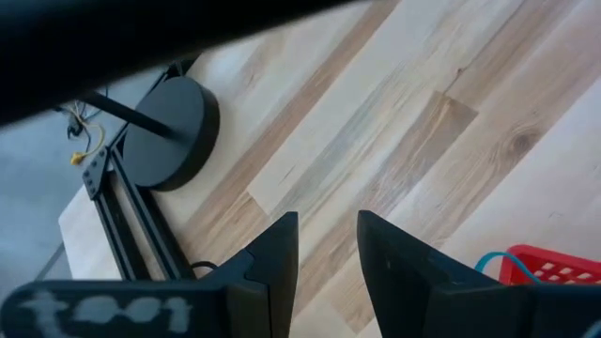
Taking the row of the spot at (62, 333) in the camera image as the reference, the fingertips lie above it.
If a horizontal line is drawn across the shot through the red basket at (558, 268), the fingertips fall above it.
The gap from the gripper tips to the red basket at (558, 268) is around 12.6 centimetres.
